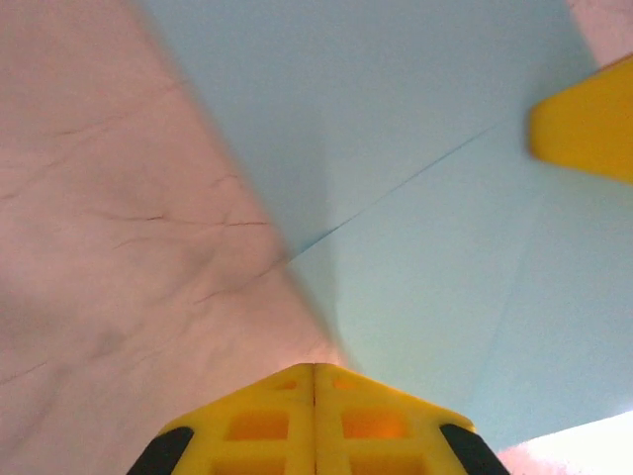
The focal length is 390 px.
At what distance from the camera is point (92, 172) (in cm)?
8.7

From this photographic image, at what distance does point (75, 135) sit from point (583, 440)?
22.2 centimetres

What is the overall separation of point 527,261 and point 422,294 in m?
0.041

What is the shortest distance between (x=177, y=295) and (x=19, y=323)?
0.032 meters

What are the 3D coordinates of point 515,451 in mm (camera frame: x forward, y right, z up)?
(150, 80, -83)

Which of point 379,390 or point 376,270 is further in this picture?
point 376,270

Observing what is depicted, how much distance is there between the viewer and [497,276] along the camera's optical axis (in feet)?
0.412

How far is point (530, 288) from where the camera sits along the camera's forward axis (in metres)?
0.131

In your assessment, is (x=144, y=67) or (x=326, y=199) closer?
(x=144, y=67)

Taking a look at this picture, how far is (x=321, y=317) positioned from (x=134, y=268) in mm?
52

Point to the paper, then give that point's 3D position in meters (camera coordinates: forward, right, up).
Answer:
(445, 278), at (0.119, 0.041, -0.012)

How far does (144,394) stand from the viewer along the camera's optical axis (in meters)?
0.092

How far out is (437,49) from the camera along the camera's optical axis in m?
0.129

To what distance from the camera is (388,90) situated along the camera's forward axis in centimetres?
11.7

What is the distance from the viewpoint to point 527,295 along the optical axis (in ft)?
0.430

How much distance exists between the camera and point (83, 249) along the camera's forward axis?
86mm

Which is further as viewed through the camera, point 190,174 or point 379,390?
point 190,174

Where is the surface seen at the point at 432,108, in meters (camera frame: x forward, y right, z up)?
(0.120, 0.038, 0.040)
